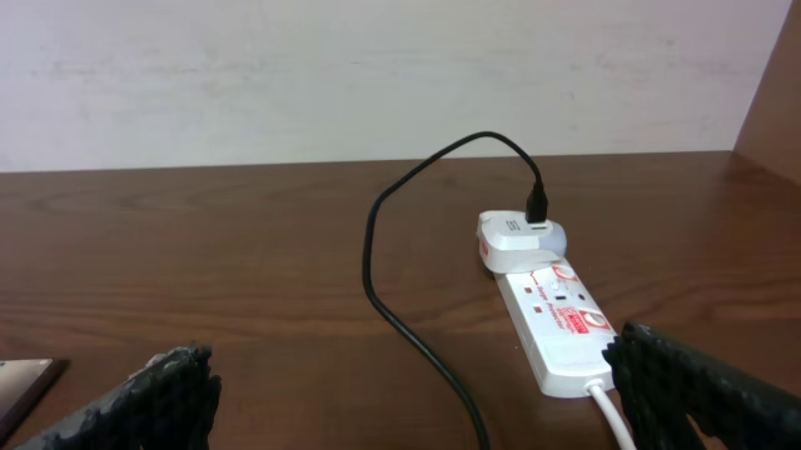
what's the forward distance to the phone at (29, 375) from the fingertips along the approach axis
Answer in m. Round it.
0.13 m.
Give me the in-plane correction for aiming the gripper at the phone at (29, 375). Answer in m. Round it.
0.25 m left, 0.14 m down.
